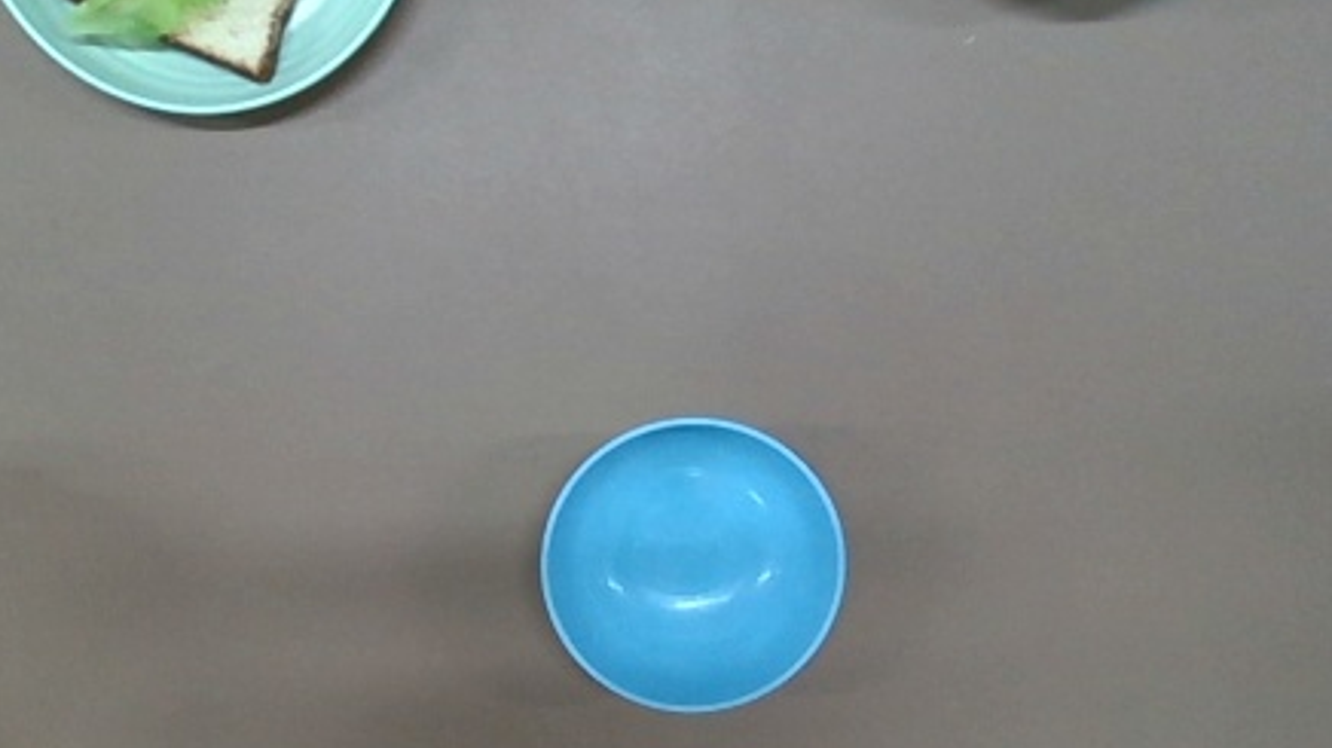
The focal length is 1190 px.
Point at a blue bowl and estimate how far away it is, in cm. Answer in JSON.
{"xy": [695, 554], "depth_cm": 56.2}
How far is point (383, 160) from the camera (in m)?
0.546
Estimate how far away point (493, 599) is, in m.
0.580
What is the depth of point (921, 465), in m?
0.567
